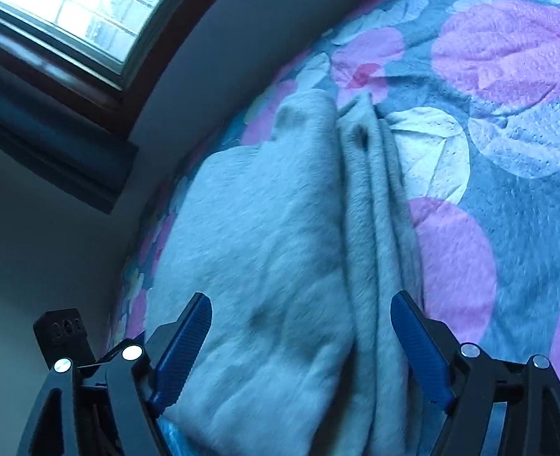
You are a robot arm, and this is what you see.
Along the viewing direction, how far away is the garment seen at [282, 264]? (Unit: centimeters) Reply in plain English.

It's about 14.7 centimeters away.

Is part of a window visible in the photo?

Yes, part of a window can be seen in the top left corner.

Relative to the camera, is the spot at [360, 423] nearer than the spot at [291, 309]?

Yes

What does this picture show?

A folded light blue cloth item lies on a blue bedspread patterned with large pink, purple and pale shapes, with gripper fingers in the foreground and part of a window at the top left.

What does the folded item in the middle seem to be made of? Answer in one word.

Fabric

